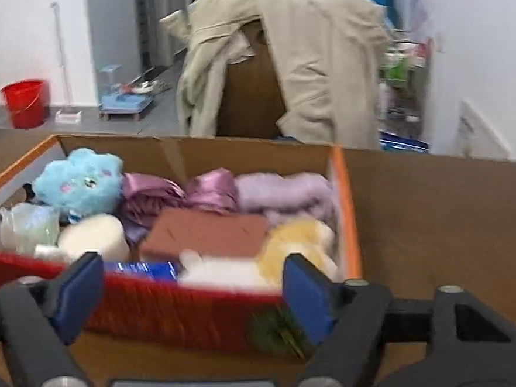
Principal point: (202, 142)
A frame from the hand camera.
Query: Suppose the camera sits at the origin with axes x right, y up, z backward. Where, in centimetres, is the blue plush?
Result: -10.9, -2.7, -40.1
